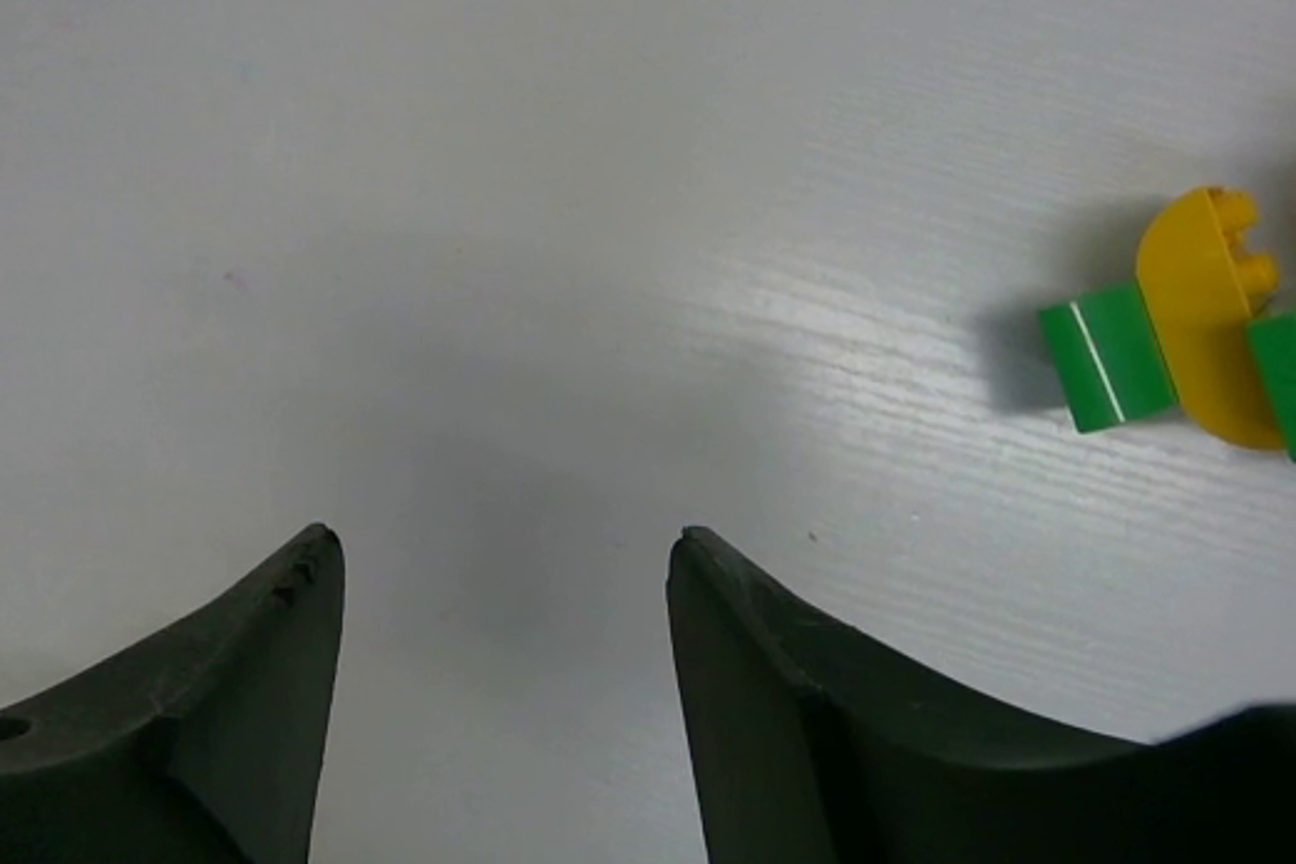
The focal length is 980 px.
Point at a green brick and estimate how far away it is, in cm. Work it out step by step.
Position in the image: (1096, 333)
Endpoints: (1086, 297), (1130, 422)
Span in pixels = sqrt((1130 - 1086)**2 + (422 - 297)**2) = 133 px
Physical span ~ 3.1 cm
Depth = focal length * physical span / span in pixels = 980 * 3.1 / 133 = 22.8 cm
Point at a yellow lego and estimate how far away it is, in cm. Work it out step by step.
Position in the image: (1202, 284)
Endpoints: (1204, 190), (1214, 433)
Span in pixels = sqrt((1214 - 1204)**2 + (433 - 190)**2) = 243 px
Physical span ~ 5.6 cm
Depth = focal length * physical span / span in pixels = 980 * 5.6 / 243 = 22.6 cm
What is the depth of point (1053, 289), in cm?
26.7
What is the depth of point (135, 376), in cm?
32.9
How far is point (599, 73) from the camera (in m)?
0.293
